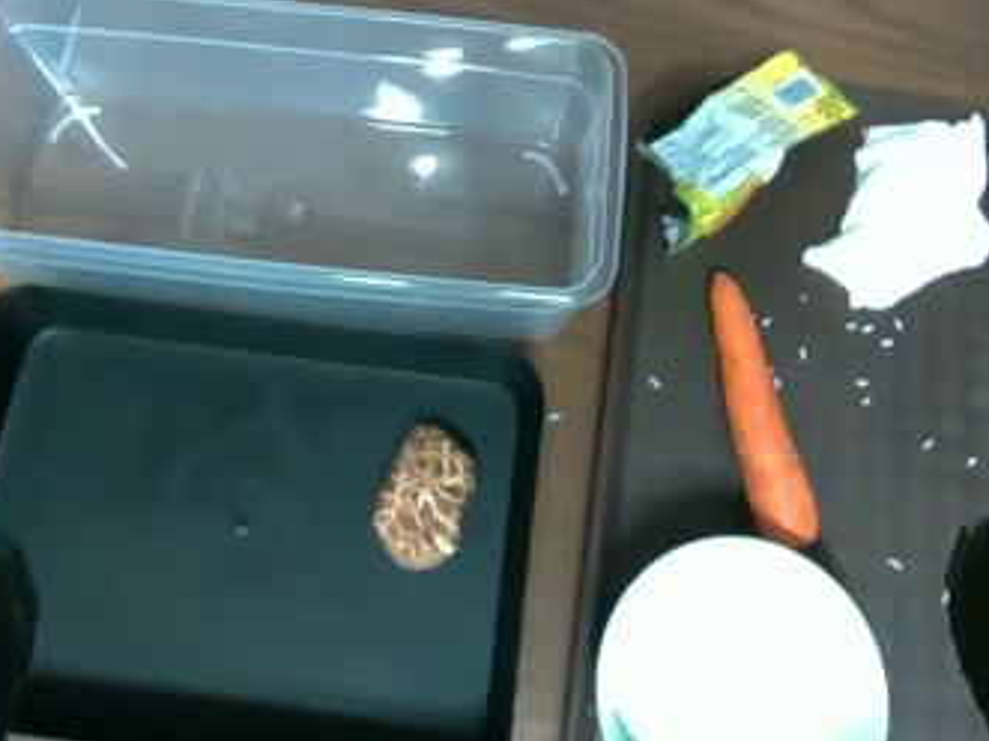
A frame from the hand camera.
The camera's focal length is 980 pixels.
### Suppose the image were accidentally flipped top-to-bottom. On which side of centre would the yellow-green snack wrapper then be, left or right?
Right

### If grasping right here misses the yellow-green snack wrapper, was the gripper too far to the right or left in the camera view?
Left

### On which side should I place a label so it stays clear of the black tray located at [165, 437], right or left?
Right

